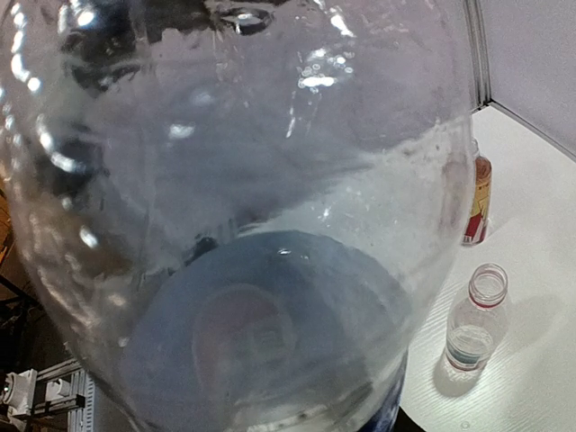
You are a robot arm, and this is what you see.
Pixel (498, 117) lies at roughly 22.4 inches from the camera.
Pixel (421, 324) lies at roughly 15.9 inches from the camera.
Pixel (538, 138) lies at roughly 18.9 inches from the camera.
